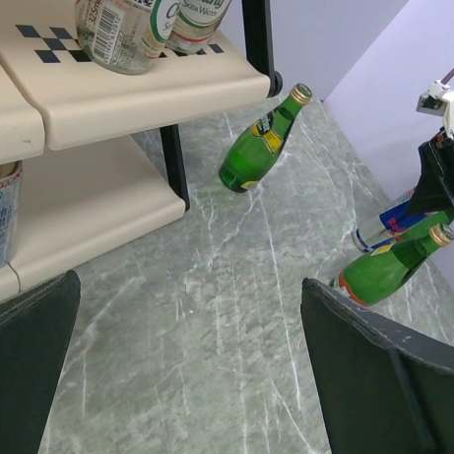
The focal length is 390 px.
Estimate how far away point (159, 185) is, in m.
0.513
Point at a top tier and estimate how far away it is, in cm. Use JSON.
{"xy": [89, 103], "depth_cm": 23.8}
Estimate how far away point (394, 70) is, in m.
0.840
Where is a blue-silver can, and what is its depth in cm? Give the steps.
Position in the image: (377, 231)
Edge pixels: (381, 213), (397, 235)
Span in pixels = √((397 − 381)² + (235 − 213)²) = 27 px
Physical span ≈ 4.5 cm
Depth = focal length × physical span / span in pixels = 390 × 4.5 / 27 = 65.0 cm
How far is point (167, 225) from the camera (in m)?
0.521
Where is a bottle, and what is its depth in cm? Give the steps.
Position in the image: (255, 152)
Edge pixels: (227, 186), (307, 86)
Span in pixels = √((307 − 227)² + (186 − 86)²) = 128 px
Physical span ≈ 18.8 cm
Depth = focal length × physical span / span in pixels = 390 × 18.8 / 128 = 57.3 cm
